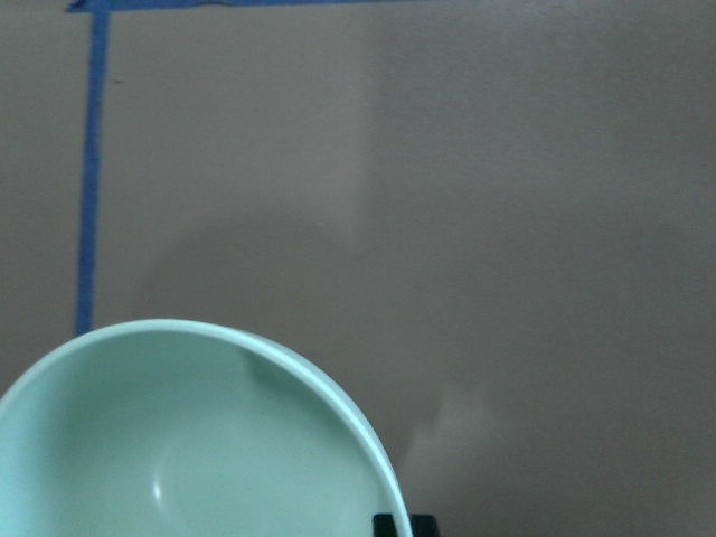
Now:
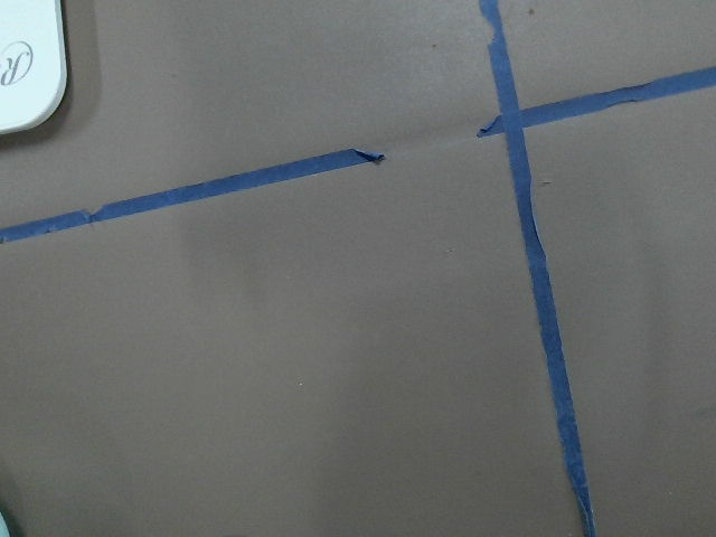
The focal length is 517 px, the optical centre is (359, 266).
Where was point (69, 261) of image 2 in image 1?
out of view
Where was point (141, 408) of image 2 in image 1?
out of view
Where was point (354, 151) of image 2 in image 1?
out of view
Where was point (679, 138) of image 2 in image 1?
[270, 60]
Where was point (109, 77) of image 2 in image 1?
out of view
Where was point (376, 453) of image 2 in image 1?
out of view
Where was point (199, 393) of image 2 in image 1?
out of view
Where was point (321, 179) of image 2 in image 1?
out of view
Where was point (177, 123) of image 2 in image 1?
out of view
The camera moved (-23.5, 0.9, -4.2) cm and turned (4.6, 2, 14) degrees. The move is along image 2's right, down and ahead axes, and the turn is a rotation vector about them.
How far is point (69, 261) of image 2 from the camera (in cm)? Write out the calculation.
Same point in image 1: out of view, so can't triangulate
Depth by eye ~ 34.0 cm
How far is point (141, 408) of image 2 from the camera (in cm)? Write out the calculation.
Same point in image 1: out of view, so can't triangulate
Depth by eye ~ 33.0 cm
